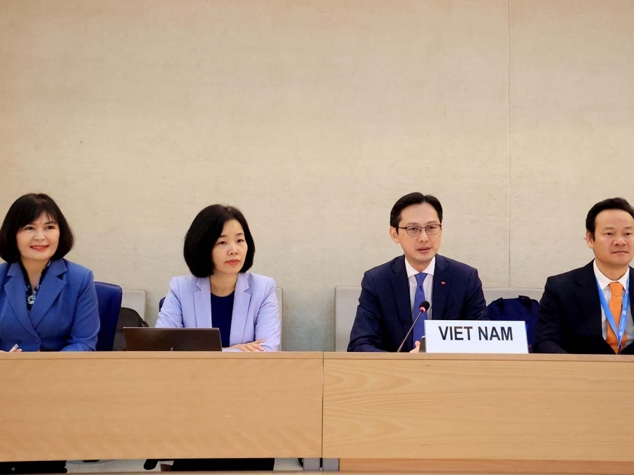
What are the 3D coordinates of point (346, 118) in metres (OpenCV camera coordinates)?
(0.16, -0.67, 4.22)

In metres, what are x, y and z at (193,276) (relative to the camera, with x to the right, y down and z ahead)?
(-0.50, 0.16, 3.06)

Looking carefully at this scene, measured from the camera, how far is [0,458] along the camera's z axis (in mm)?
1893

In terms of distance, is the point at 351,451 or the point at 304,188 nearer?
the point at 351,451

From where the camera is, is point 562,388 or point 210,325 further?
point 210,325

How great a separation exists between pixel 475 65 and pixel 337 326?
5.45 feet

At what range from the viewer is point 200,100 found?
13.9 ft

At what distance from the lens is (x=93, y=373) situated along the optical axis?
6.32 ft

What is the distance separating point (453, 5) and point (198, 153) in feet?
5.46

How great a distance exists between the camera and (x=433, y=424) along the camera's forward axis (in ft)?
6.22

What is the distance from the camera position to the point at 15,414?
6.26 ft

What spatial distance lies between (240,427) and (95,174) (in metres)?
2.66

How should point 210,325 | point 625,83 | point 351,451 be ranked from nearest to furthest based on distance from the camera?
point 351,451
point 210,325
point 625,83

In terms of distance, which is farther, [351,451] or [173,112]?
[173,112]

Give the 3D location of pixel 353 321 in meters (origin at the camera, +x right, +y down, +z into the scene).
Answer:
(0.19, 0.45, 4.02)

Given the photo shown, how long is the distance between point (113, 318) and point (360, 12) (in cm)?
229

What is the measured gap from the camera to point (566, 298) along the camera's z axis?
9.08 feet

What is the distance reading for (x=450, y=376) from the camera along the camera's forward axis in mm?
1921

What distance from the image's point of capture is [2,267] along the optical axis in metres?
2.85

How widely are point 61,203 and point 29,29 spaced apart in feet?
3.22

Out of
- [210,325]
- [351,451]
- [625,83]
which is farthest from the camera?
[625,83]

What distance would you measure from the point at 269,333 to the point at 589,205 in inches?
84.8

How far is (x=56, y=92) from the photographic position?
4217mm
